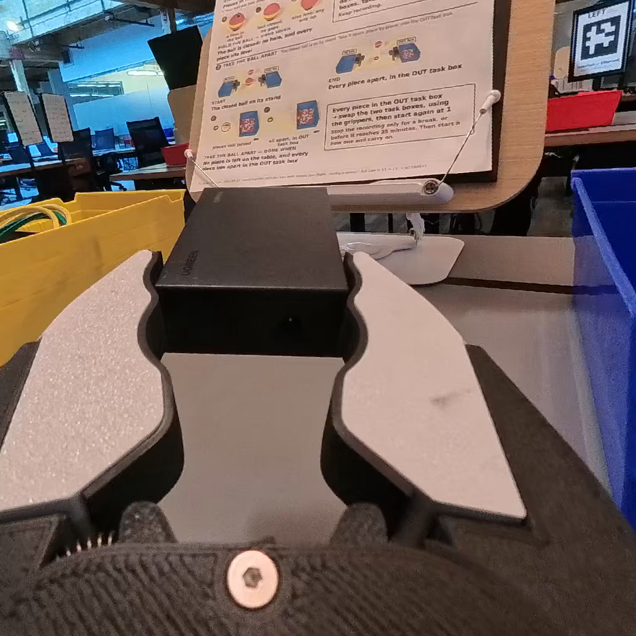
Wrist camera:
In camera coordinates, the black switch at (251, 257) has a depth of 12.3 cm.
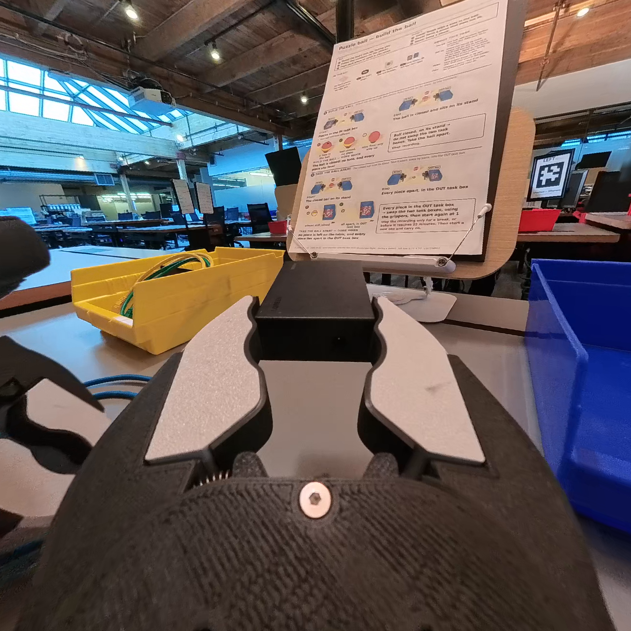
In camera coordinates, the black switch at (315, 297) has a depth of 13.1 cm.
